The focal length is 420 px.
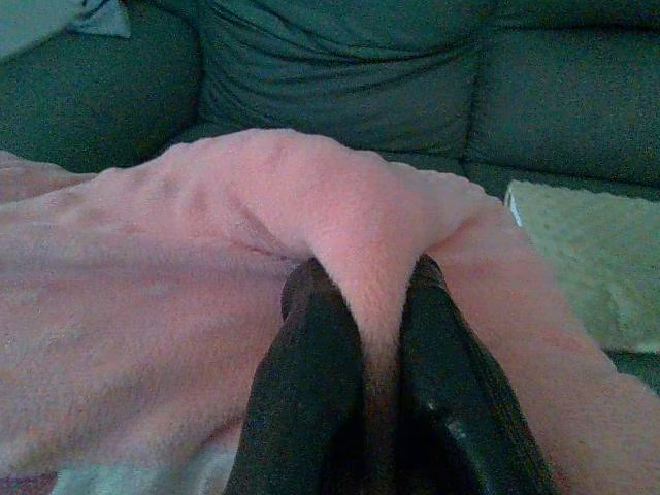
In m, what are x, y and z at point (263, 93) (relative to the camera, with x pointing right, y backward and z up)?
(-0.116, -0.712, 0.259)

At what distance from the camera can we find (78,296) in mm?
101

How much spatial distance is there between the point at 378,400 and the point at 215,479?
0.116 feet

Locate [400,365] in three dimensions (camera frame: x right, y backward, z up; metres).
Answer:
(0.011, -0.063, -0.018)

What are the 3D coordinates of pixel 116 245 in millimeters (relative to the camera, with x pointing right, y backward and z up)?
(-59, -113, -1)

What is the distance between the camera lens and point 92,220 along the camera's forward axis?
0.432ft

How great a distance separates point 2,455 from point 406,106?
723 mm

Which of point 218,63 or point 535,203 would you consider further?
point 218,63

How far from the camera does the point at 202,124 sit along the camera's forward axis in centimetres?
76.7

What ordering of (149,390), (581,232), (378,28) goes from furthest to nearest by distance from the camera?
(378,28) > (581,232) > (149,390)

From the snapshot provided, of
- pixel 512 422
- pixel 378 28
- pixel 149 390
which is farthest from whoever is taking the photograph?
pixel 378 28

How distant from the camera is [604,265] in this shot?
45.5 centimetres

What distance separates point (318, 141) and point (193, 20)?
778 millimetres

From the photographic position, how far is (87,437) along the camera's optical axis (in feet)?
0.250

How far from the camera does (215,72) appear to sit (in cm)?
73.2

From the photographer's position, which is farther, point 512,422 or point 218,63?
point 218,63

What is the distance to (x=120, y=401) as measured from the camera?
0.260 ft

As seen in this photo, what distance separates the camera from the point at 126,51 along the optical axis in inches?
24.77

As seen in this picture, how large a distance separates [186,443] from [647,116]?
2.796ft

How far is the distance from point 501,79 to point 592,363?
72.7cm

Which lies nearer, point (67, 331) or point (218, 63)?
point (67, 331)

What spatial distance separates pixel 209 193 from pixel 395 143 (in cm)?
66.1

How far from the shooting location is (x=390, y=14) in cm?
64.9
